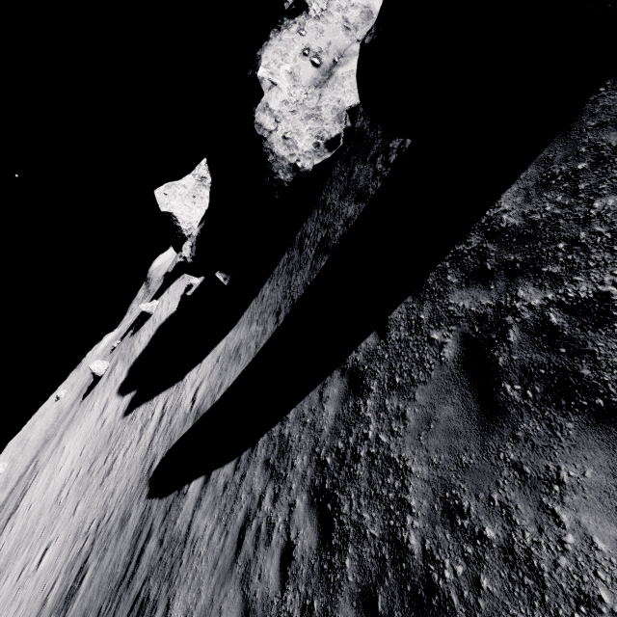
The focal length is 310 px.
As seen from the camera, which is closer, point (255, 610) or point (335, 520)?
point (335, 520)

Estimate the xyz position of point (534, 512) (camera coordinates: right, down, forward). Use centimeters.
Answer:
(176, 158, 240)

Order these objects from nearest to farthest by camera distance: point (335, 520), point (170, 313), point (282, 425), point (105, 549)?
point (335, 520) → point (282, 425) → point (105, 549) → point (170, 313)

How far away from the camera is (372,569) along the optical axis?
11.2 feet

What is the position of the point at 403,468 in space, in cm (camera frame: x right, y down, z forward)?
(115, 193, 374)

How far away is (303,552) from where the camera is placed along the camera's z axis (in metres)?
4.55

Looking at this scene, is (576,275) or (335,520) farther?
(335,520)

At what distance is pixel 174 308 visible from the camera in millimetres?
32594

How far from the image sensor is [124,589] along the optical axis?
32.4 feet

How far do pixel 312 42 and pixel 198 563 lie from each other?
65.2 ft

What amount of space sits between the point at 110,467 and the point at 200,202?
25564 mm

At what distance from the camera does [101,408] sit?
97.8 feet

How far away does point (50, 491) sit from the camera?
26297 millimetres

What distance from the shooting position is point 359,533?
3828mm

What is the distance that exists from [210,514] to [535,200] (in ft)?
31.8

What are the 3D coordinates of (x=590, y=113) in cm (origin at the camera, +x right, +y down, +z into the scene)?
(359, -249, 393)

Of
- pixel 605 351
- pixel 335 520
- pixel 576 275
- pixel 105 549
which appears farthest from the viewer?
pixel 105 549

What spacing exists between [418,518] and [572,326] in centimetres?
244

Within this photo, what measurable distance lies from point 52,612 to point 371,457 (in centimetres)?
1936

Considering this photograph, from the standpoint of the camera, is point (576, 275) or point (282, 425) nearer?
point (576, 275)

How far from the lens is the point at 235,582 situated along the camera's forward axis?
5531 millimetres

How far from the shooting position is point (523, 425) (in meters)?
2.80

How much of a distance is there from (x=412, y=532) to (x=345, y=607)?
4.08ft
